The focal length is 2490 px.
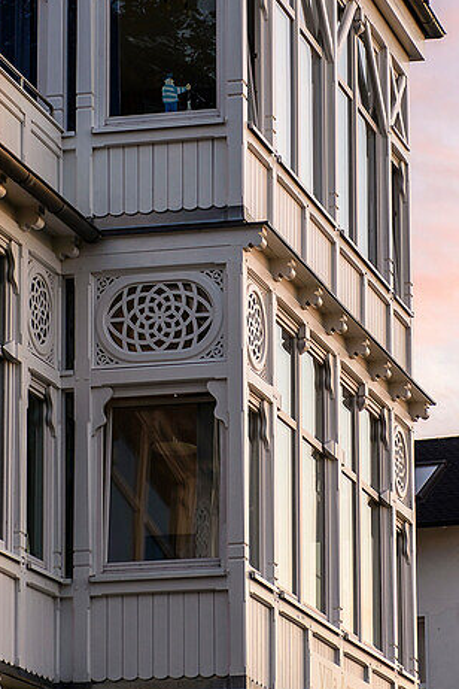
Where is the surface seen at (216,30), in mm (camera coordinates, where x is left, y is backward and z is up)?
(116, -22375, 2835)

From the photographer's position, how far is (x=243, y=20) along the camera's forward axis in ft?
72.9

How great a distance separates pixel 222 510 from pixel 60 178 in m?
3.28

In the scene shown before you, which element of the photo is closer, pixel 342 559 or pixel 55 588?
pixel 55 588

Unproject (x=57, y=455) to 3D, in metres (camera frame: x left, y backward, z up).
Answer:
(1.47, -21.35, -0.94)

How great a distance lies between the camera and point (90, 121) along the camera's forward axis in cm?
2218

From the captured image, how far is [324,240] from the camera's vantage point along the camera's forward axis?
24824 millimetres

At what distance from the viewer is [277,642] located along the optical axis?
72.4 ft

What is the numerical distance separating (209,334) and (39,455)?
1.81 metres

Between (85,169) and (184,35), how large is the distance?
1565mm

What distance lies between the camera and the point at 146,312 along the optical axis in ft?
71.4

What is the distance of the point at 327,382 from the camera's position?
81.2 feet

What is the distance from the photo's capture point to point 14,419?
806 inches

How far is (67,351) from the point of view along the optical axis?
857 inches

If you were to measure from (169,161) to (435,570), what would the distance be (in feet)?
84.3

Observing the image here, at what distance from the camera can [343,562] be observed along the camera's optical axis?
2501 cm

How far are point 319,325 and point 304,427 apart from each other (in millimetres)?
1159

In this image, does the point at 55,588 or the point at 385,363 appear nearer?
the point at 55,588

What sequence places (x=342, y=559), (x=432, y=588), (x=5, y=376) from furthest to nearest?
(x=432, y=588), (x=342, y=559), (x=5, y=376)

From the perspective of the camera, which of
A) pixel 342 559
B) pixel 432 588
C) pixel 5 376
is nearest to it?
pixel 5 376

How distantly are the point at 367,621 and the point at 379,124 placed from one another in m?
5.55

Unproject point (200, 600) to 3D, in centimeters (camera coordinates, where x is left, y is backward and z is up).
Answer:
(24, -2119, -215)

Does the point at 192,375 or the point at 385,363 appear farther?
the point at 385,363
